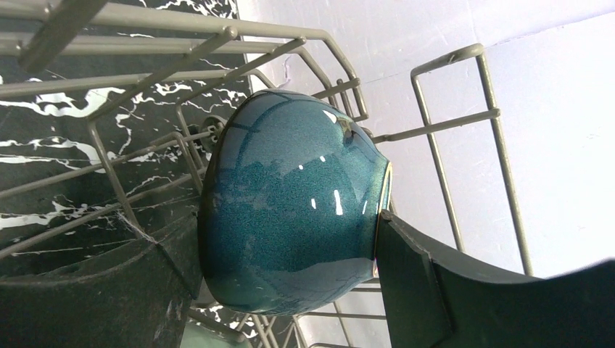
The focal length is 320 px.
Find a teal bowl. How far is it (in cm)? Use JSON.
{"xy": [295, 195], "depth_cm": 11.6}
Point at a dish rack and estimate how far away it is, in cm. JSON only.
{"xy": [64, 16], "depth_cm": 6.9}
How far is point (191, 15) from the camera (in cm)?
10.1
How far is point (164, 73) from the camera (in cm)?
14.0
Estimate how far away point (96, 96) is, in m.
0.223
